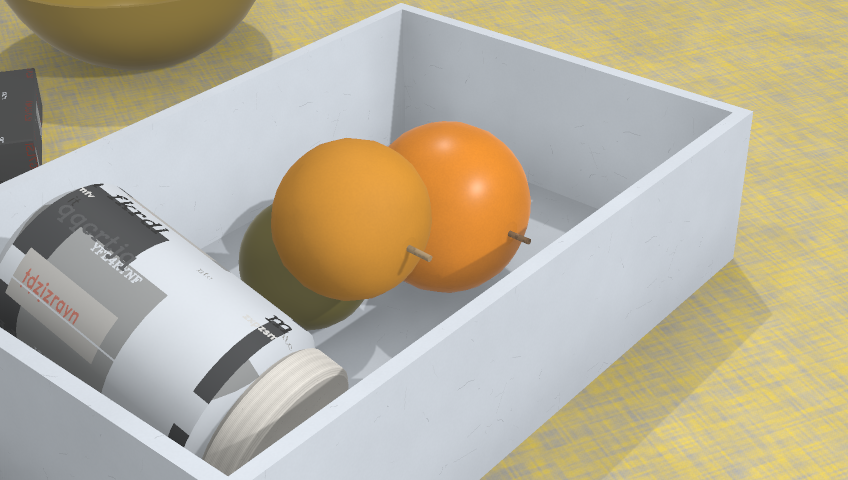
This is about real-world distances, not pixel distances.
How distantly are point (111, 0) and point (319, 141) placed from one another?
27.3 cm

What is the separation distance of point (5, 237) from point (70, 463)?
0.417 ft

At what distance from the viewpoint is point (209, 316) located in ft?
1.352

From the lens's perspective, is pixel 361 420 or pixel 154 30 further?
pixel 154 30

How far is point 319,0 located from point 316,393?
486mm

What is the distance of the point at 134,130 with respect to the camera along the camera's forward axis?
52.9 cm

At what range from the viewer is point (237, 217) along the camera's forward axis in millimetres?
595

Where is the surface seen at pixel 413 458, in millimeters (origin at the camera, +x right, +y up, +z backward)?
(-3, -72, -413)

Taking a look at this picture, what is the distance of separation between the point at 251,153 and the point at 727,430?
25.3cm

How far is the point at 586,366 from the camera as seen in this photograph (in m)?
0.492

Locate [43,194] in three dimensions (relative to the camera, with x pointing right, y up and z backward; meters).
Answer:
(-0.153, 0.018, -0.502)

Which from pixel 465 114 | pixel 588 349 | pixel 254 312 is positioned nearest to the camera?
pixel 254 312

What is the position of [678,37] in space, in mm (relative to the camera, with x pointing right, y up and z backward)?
(160, 127, -786)

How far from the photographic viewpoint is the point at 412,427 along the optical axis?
406mm

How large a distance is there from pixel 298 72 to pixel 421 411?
23.8 cm

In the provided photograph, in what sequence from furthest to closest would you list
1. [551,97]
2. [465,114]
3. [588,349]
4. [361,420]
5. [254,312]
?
[465,114], [551,97], [588,349], [254,312], [361,420]

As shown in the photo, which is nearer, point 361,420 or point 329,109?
point 361,420

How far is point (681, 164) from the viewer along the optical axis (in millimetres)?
496

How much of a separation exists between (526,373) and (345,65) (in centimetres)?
22.5

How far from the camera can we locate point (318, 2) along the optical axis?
0.846 meters

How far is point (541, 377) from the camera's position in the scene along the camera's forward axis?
0.465 m

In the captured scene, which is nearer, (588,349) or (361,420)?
(361,420)

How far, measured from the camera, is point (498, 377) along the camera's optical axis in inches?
17.29
